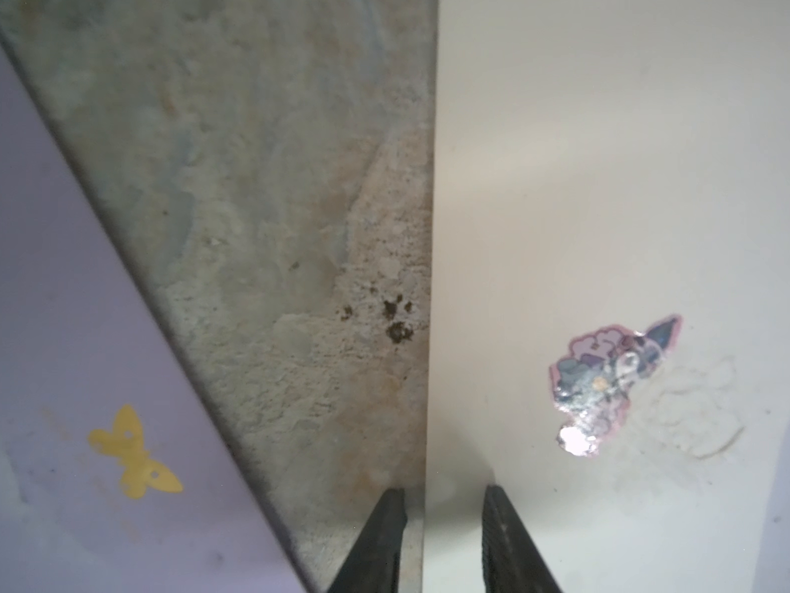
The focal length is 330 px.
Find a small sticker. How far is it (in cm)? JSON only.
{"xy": [614, 357], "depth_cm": 8.4}
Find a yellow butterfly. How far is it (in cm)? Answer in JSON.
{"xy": [122, 444], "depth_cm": 8.9}
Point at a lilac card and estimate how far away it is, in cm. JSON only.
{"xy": [115, 502], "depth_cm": 9.3}
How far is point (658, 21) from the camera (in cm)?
6.6
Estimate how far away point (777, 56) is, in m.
0.07
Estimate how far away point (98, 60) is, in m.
0.07
